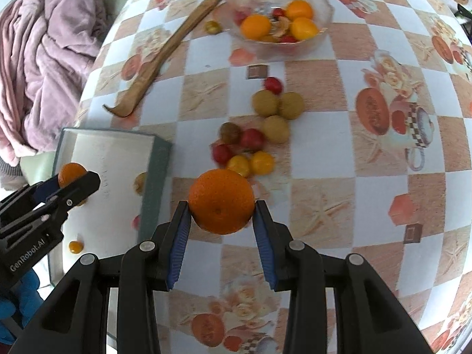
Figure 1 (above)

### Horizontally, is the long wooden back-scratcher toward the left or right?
left

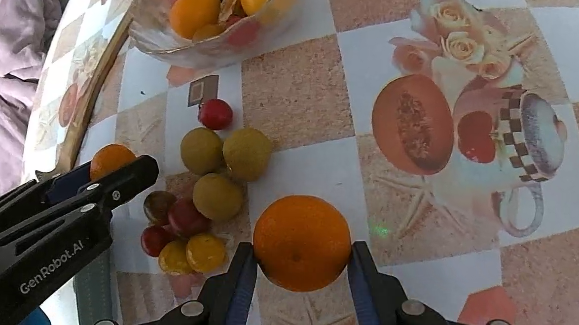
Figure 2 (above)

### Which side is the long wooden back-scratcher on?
left

